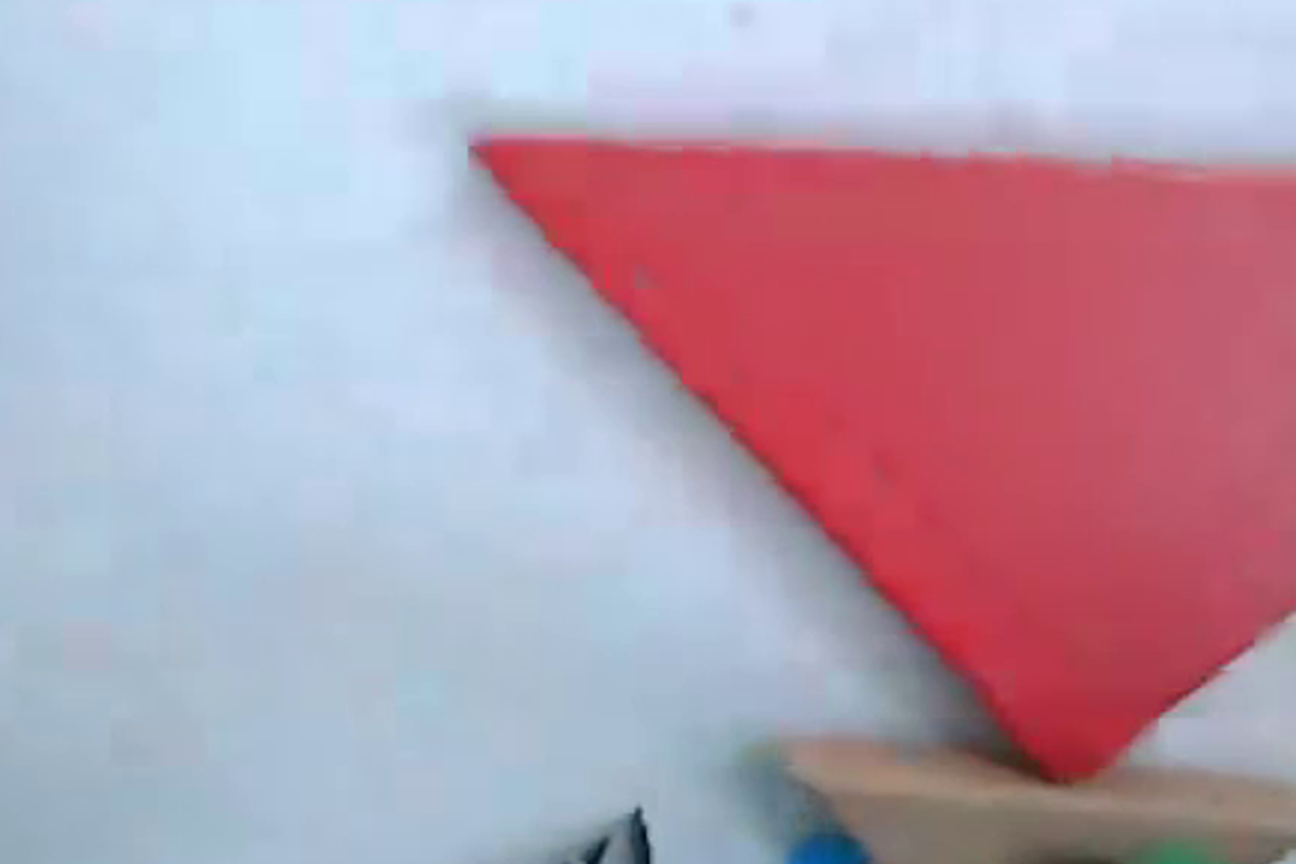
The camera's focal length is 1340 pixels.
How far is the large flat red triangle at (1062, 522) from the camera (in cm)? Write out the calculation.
Real size ≈ 5.2 cm
Edges: (1052, 769), (1079, 162)
Size in pixels = √((1079 − 1052)² + (769 − 162)²) = 608 px
Depth = focal length × real size ÷ size in pixels = 1340 × 5.2 ÷ 608 = 11.5 cm
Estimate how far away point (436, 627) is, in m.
0.122
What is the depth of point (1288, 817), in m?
0.121
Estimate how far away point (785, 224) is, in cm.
11.1
